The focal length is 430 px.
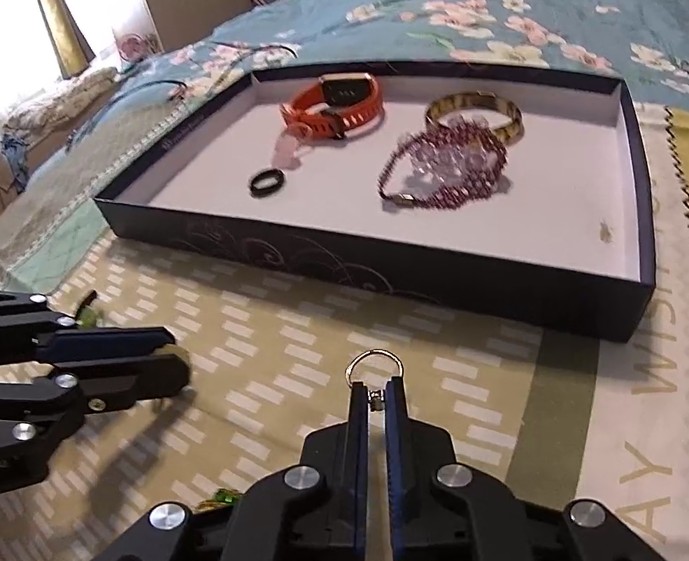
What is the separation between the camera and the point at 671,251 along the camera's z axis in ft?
0.50

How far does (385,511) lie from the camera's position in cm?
11.6

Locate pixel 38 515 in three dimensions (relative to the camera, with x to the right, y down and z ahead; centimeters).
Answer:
(-13.5, 9.9, 13.0)

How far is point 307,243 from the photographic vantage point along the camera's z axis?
6.66 inches

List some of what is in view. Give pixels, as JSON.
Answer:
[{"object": "key ring", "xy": [374, 368]}]

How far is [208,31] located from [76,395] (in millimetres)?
2797

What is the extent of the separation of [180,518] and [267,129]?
28.9 cm

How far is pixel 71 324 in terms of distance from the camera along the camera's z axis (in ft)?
0.50

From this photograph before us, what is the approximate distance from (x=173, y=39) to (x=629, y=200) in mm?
2638

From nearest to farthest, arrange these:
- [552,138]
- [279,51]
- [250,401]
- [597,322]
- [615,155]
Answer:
[597,322], [250,401], [615,155], [552,138], [279,51]

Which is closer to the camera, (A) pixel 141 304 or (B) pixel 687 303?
(B) pixel 687 303

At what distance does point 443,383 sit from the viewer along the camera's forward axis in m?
0.14

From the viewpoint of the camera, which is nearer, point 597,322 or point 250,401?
point 597,322

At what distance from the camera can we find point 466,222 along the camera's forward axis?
0.19m

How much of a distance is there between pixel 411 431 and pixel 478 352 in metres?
0.06

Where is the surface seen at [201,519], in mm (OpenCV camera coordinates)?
(-28, 45, 70)

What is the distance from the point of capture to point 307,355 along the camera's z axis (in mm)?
162

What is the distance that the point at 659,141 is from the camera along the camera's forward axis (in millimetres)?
206
